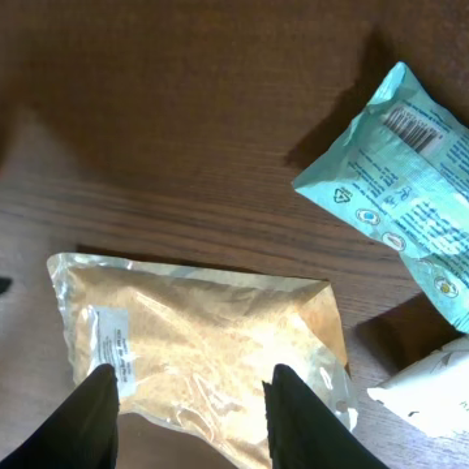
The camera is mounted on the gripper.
Would shifting the gripper to the right, as the camera sees it, shrink its sideways misalignment with the teal pouch?
[1] no
[2] yes
Answer: [2] yes
To push the packet located at [194, 330] away from the teal pouch, which side of the packet located at [194, 330] does my hand go on, left or right, from the camera's view?
[1] right
[2] left
Answer: [1] right
